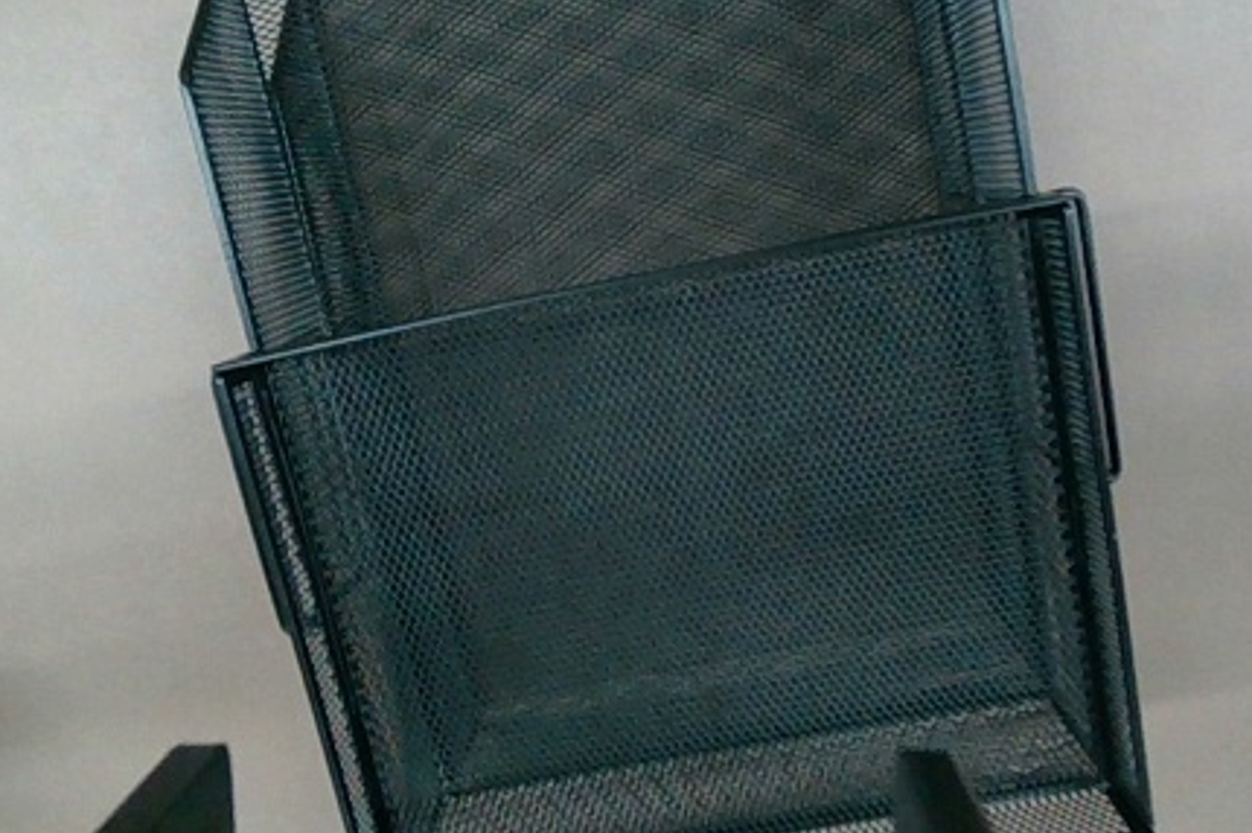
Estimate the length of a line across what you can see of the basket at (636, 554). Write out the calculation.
Real size: about 25.0 cm
Edge pixels: (307, 669), (1110, 513)
Size in the image = sqrt((1110 - 307)^2 + (669 - 513)^2) = 818 px
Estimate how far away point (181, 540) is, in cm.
49.3
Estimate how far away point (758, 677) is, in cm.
48.3
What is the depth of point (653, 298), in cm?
46.5
